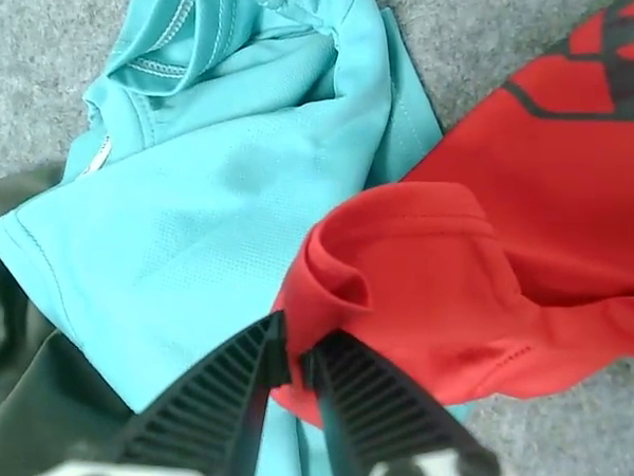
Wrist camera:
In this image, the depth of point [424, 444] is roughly 0.082 metres.
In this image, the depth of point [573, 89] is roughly 0.164 metres.
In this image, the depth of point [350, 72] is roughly 0.171 metres.
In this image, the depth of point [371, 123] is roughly 0.182 metres.
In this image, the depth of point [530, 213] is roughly 0.165 metres.
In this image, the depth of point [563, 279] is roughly 0.161 metres.
